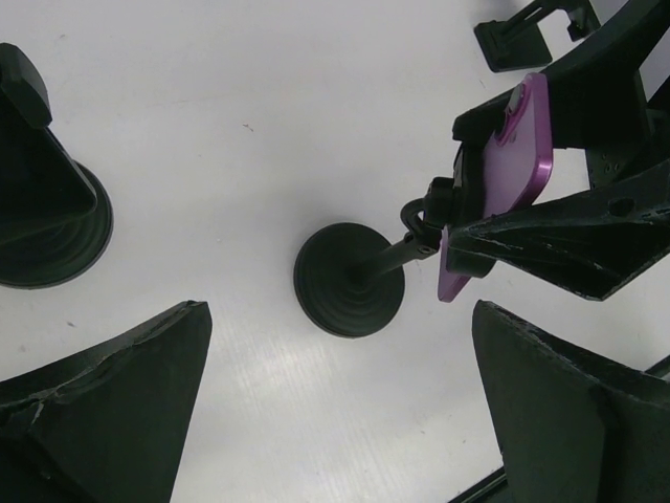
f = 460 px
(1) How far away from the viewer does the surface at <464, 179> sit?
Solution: approx. 254 millimeters
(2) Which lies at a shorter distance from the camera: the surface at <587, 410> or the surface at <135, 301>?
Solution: the surface at <587, 410>
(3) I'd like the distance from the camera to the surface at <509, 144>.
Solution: approx. 227 millimeters
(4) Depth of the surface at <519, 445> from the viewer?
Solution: approx. 107 millimeters
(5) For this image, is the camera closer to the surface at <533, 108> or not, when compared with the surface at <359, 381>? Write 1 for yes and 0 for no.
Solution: 1
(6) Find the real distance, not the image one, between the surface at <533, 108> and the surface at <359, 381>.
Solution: approx. 298 millimeters
